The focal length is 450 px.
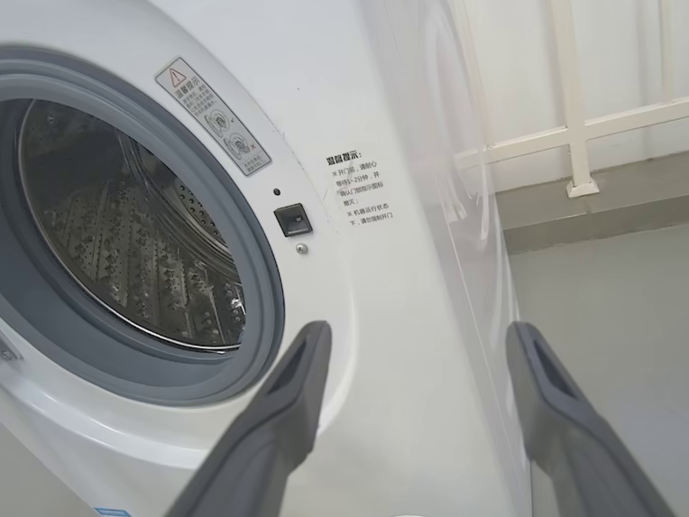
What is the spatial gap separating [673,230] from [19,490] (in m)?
1.419

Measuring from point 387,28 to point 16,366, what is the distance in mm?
525

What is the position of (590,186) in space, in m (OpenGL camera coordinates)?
(0.561, 0.164, -0.945)

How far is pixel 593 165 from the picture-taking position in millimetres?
1012

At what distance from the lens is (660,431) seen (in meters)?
0.510

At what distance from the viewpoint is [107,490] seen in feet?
1.881

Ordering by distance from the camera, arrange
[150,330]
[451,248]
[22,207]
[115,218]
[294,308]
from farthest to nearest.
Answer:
[115,218] → [150,330] → [22,207] → [294,308] → [451,248]

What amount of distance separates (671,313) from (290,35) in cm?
74.8

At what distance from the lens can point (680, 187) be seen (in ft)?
2.761

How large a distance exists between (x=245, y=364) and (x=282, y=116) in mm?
227

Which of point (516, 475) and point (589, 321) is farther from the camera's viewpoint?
point (589, 321)

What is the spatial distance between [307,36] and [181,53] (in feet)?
0.294

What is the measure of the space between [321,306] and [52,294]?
33.4 cm

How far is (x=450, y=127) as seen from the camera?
36.3 centimetres

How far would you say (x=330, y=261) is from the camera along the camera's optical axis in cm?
31.4

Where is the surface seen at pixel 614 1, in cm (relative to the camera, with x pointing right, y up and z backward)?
(52.2, 50.3, -78.9)

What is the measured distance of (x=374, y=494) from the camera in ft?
1.330

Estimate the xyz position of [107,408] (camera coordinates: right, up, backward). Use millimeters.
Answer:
(-256, -164, -509)

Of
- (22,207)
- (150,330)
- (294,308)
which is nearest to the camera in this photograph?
(294,308)

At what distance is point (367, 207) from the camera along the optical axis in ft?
0.874

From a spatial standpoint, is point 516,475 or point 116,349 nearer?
point 516,475

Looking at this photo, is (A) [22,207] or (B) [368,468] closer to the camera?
(B) [368,468]

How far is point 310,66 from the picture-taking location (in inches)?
9.34
